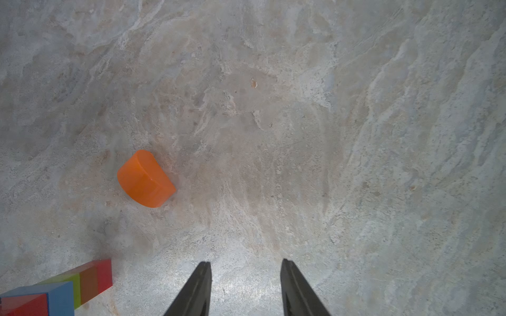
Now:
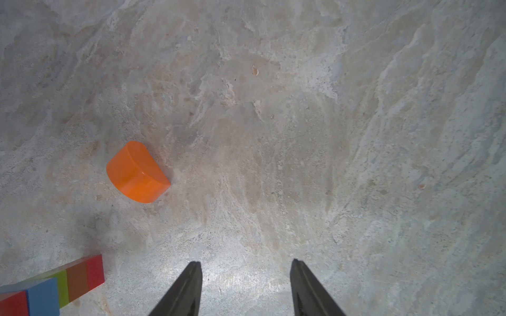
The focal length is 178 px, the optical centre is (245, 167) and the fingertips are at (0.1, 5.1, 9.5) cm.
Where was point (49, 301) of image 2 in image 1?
[66, 304]
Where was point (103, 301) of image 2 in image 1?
[111, 304]
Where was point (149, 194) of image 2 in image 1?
[156, 200]
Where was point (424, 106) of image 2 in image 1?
[412, 113]
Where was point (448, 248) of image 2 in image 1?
[440, 246]
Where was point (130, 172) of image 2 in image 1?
[139, 178]
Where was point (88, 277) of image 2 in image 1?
[98, 280]
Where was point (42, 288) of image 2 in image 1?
[60, 291]
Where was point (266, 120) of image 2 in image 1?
[265, 128]
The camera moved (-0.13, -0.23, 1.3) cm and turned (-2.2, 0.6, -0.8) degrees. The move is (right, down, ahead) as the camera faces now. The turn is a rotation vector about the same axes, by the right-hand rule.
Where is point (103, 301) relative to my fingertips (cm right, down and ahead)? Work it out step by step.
Same point in image 1: (111, 304)
Lens distortion: small
Corrected for the turn = (111, 304) rotated by (2.2, -0.6, 0.8) degrees = (110, 293)
Shift in y = 293 - 301 = -8 px, too small to triangulate
Depth ≈ 21.6 cm
Right of the camera ≈ -17.4 cm
Down from the camera ≈ 15.3 cm
From the fingertips = (right, down, depth) - fingertips = (-17.4, 15.3, 21.6) - (0.1, 5.1, 9.5) = (-17.5, 10.2, 12.1) cm
If I closed now, would that point be between the fingertips? no
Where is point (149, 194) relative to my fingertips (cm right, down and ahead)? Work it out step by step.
Same point in image 1: (156, 200)
Lens distortion: small
Corrected for the turn = (156, 200) rotated by (2.2, -0.6, 0.8) degrees = (154, 192)
Shift in x = 154 - 149 = 5 px, too small to triangulate
Depth ≈ 19.4 cm
Right of the camera = (x - centre x) * depth / focal length = (149 - 245) * 19.4 / 178 = -10.5 cm
Down from the camera = (y - centre y) * depth / focal length = (194 - 167) * 19.4 / 178 = 2.9 cm
From the fingertips = (right, down, depth) - fingertips = (-10.5, 2.9, 19.4) - (0.1, 5.1, 9.5) = (-10.6, -2.2, 9.9) cm
If I closed now, would that point be between the fingertips? no
